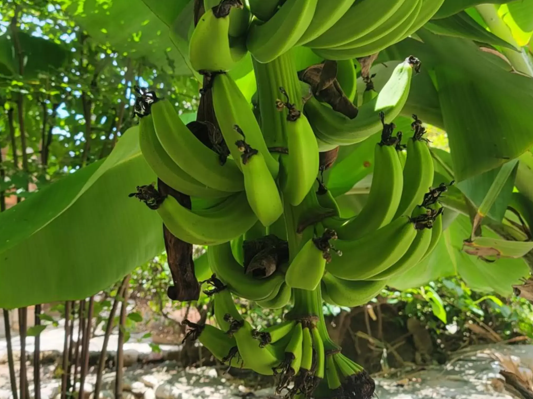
1. How far is the bunch of green bananas at x=288, y=130 from the large green banana leaf at x=474, y=101?
approx 458 mm
